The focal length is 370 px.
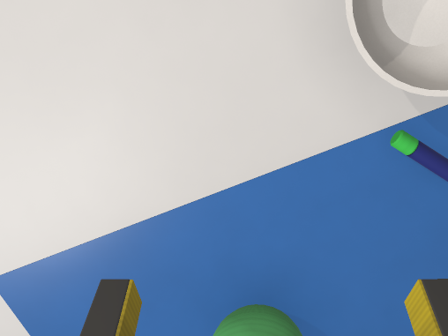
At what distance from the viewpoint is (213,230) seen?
250 millimetres

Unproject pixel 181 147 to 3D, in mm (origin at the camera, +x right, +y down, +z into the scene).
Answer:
(-27, -13, 235)

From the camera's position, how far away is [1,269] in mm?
294

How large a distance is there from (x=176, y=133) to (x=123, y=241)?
0.297ft

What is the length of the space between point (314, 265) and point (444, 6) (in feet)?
0.559

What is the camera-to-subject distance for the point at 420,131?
0.204 m

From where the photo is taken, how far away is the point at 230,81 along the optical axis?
0.709 feet

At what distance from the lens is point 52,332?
0.306 metres

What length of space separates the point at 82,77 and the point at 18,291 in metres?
0.180

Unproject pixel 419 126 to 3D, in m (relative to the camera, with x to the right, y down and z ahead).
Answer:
(0.113, -0.024, 0.204)

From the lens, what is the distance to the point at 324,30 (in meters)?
0.198

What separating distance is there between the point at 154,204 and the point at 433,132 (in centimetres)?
18.0

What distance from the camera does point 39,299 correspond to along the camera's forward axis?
29.6 cm

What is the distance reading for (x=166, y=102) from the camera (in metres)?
0.227

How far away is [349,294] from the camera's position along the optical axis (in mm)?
247

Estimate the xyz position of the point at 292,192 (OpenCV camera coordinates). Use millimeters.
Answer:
(44, 15, 231)
